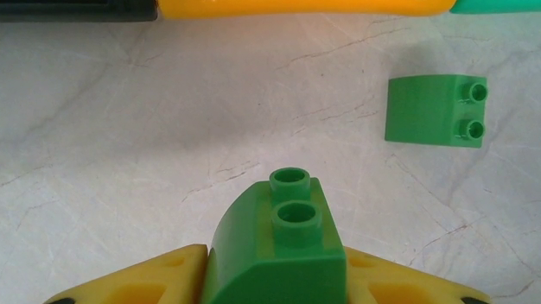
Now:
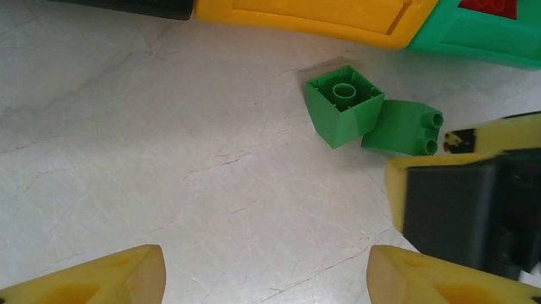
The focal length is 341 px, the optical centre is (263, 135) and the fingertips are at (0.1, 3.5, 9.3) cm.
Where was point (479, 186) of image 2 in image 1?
out of view
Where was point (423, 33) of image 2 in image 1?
out of view
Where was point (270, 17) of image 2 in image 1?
[255, 1]
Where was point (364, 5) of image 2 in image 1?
out of view
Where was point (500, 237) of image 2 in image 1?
out of view
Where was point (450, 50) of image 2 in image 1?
[517, 4]
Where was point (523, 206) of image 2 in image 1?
out of view
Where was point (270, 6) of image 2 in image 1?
out of view
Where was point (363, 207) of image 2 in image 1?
[405, 214]
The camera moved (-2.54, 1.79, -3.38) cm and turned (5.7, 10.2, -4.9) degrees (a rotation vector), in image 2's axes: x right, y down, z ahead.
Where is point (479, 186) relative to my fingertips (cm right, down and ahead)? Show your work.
Match in image 1: out of view, so can't triangulate
Depth ≈ 12.8 cm
Right of the camera = (x − centre x) × depth / focal length = (479 − 263) × 12.8 / 341 = 8.1 cm
Down from the camera = (y − centre y) × depth / focal length = (186 − 135) × 12.8 / 341 = 1.9 cm
From the fingertips = (right, down, depth) − fingertips = (8.1, 1.9, 12.8) − (0.1, 3.5, 9.3) = (8.0, -1.6, 3.5) cm
Between the fingers? no
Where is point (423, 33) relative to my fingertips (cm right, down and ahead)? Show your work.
Match in image 1: out of view, so can't triangulate
Depth ≈ 18.6 cm
Right of the camera ≈ 8.8 cm
Down from the camera ≈ -5.7 cm
From the fingertips = (right, down, depth) − fingertips = (8.8, -5.7, 18.6) − (0.1, 3.5, 9.3) = (8.7, -9.2, 9.3) cm
Between the fingers? no
